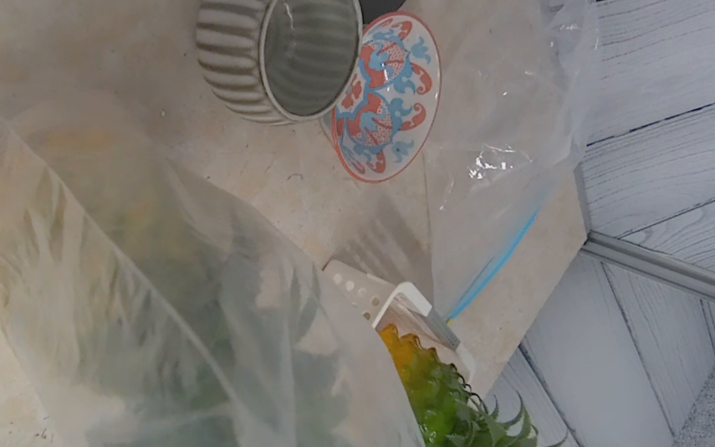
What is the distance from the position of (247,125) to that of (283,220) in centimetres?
9.0

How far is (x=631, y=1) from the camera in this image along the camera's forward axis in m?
0.633

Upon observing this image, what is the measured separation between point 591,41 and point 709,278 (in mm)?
437

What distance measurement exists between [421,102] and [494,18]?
6.62 inches

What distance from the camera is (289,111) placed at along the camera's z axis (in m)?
0.342

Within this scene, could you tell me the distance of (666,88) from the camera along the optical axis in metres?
0.699

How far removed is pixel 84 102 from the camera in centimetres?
31.1

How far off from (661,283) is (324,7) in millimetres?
779

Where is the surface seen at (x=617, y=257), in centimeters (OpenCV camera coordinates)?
(38.7, 4.5, 95.1)

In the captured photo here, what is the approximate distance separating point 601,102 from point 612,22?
129 mm

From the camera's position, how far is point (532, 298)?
0.886 metres

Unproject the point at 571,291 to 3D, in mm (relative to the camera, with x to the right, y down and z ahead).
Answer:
(327, 98, 970)

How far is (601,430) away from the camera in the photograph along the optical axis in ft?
2.850

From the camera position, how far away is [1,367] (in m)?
0.327

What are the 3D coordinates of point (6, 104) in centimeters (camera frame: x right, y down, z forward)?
(-19.6, -6.2, 28.3)

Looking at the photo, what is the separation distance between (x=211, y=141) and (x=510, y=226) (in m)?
0.449

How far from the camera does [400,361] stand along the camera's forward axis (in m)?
0.524

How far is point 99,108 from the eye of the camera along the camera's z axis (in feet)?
1.038
